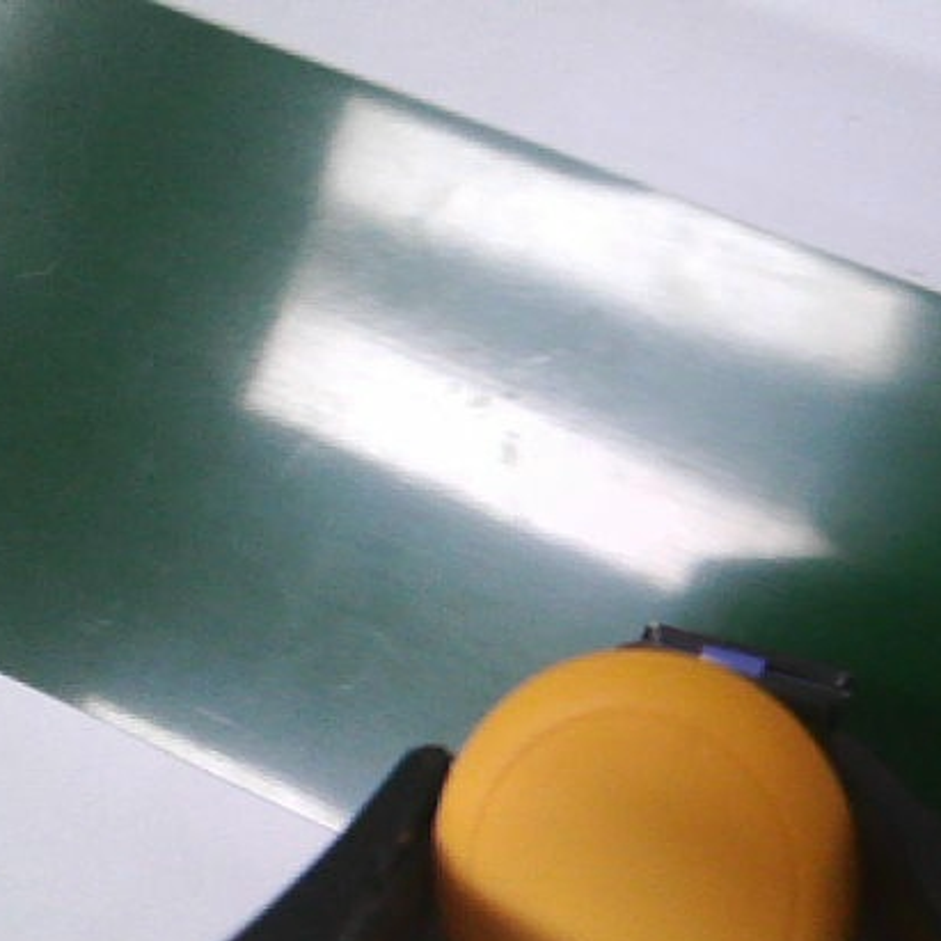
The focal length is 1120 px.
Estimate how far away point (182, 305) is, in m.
0.247
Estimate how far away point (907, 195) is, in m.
0.297
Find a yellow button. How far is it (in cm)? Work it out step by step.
Position in the image: (646, 829)
Edges: (440, 873), (855, 873)
Span in the image = 855 - 440 = 415 px
Real span ≈ 3.5 cm
Depth = focal length × real span / span in the image = 1120 × 3.5 / 415 = 9.4 cm
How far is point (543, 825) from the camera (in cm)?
9.4
